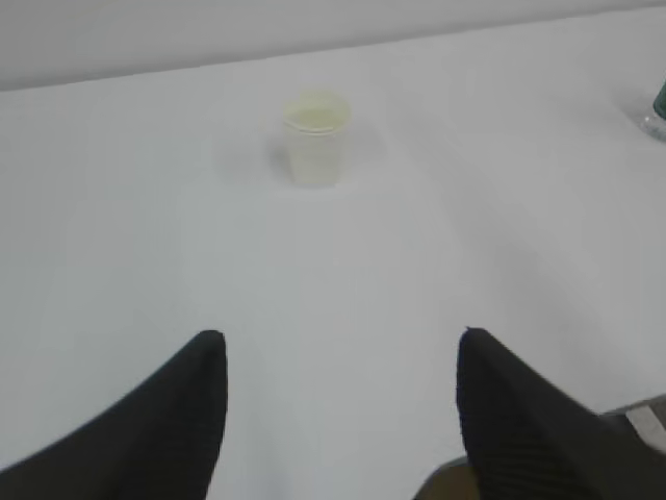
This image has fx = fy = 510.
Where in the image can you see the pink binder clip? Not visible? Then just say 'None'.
None
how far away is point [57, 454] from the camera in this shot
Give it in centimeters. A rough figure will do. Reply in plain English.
Point [57, 454] sits about 7 centimeters away.
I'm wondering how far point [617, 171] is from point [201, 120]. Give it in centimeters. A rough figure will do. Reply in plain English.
Roughly 47 centimeters.
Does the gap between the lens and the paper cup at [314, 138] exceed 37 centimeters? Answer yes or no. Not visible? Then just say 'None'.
yes
